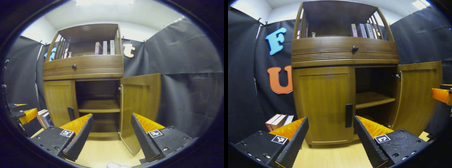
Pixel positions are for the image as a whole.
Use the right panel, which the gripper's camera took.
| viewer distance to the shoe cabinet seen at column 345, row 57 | 36 centimetres. |
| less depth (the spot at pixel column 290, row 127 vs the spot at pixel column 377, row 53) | The spot at pixel column 290, row 127. |
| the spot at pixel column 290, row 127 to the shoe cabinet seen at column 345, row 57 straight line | 33 centimetres. |
